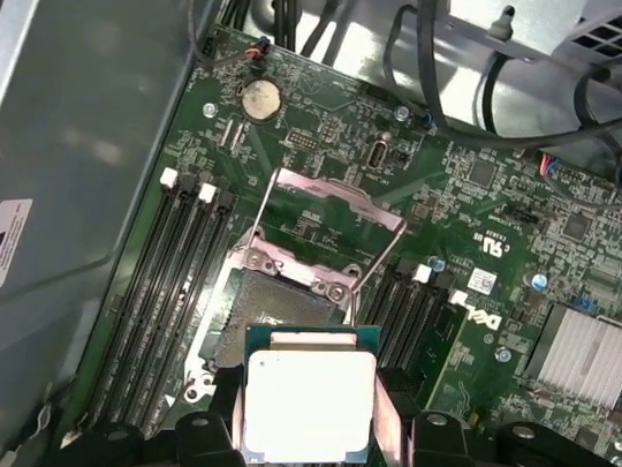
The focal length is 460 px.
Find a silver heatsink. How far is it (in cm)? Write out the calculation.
Position in the image: (583, 358)
Edge pixels: (569, 394), (599, 319)
Apparent size = √((599 − 569)² + (394 − 319)²) = 81 px
True size ≈ 4.3 cm
Distance from the camera = focal length × true size ÷ apparent size = 460 × 4.3 ÷ 81 = 24.4 cm
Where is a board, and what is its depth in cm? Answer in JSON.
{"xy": [482, 211], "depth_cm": 24.4}
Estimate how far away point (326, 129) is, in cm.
24.3
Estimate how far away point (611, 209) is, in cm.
24.1
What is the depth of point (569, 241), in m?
0.244
